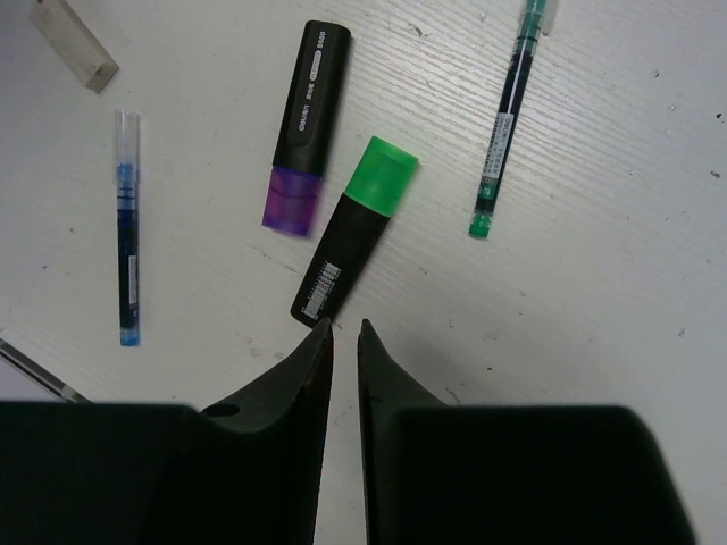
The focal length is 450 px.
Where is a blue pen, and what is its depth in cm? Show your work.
Location: (127, 119)
Edge pixels: (127, 111), (127, 345)
Size in the image = 345 - 111 = 234 px
Real size ≈ 14.1 cm
Depth = focal length · real size / size in the image = 450 · 14.1 / 234 = 27.1 cm
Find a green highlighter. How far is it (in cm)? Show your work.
Location: (367, 204)
Edge pixels: (305, 324), (397, 147)
Size in the image = √((397 - 305)² + (324 - 147)²) = 199 px
Real size ≈ 10.3 cm
Depth = focal length · real size / size in the image = 450 · 10.3 / 199 = 23.3 cm
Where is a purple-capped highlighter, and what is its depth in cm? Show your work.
Location: (311, 107)
Edge pixels: (284, 231), (330, 23)
Size in the image = √((330 - 284)² + (231 - 23)²) = 213 px
Real size ≈ 10.4 cm
Depth = focal length · real size / size in the image = 450 · 10.4 / 213 = 22.0 cm
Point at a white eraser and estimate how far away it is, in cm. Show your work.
Location: (57, 22)
Edge pixels: (57, 54), (88, 29)
Size in the image = √((88 - 57)² + (54 - 29)²) = 40 px
Real size ≈ 2.3 cm
Depth = focal length · real size / size in the image = 450 · 2.3 / 40 = 25.9 cm
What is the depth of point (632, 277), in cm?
21.1
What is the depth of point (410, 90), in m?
0.221
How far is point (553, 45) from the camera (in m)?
0.203
